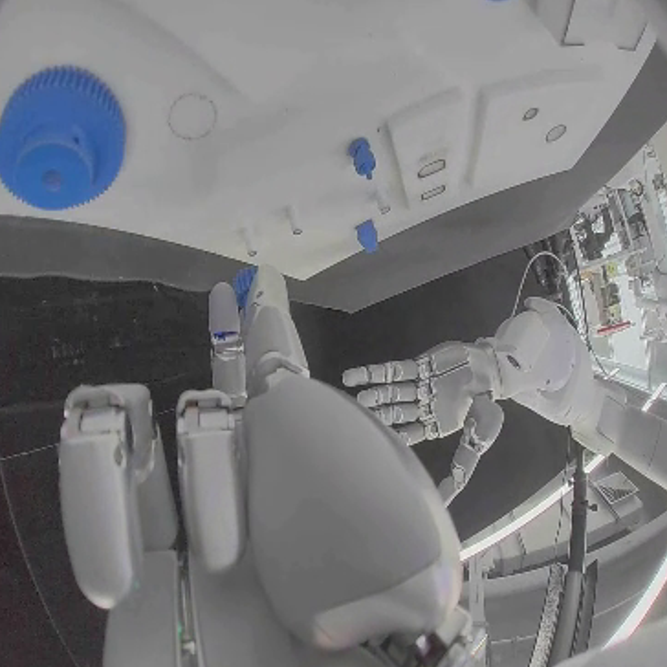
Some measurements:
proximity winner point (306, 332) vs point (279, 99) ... point (279, 99)
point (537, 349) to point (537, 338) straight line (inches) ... 0.4
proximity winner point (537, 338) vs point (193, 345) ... point (537, 338)
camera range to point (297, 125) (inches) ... 4.5
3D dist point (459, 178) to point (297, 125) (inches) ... 6.2
